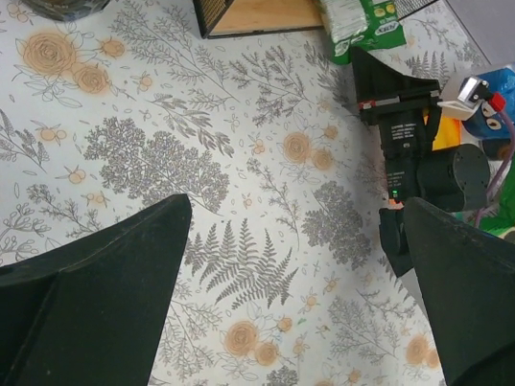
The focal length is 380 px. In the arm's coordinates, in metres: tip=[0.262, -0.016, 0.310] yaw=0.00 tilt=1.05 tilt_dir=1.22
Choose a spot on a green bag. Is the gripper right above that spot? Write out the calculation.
Green bag: at (357, 7)
Spot straight below the gripper: (158, 193)
Gap right in the picture ~ 0.222 m
Gap up in the picture ~ 0.236 m
Picture right, in the arm's axes = (cos(yaw), sin(yaw)) = (cos(0.00), sin(0.00)) = (1.000, 0.000)
Picture up, in the arm's axes = (-sin(yaw), cos(yaw)) = (0.000, 1.000)
Move = gap right * picture right + gap up * picture up = 0.222 * (1.000, 0.000) + 0.236 * (0.000, 1.000) = (0.222, 0.236) m
Goal = tip + move = (0.262, -0.016) + (0.222, 0.236) = (0.484, 0.220) m
Length of the move = sqrt(0.222**2 + 0.236**2) = 0.324 m
Lined up (within 0.02 m)? 0.324 >= 0.02, so no
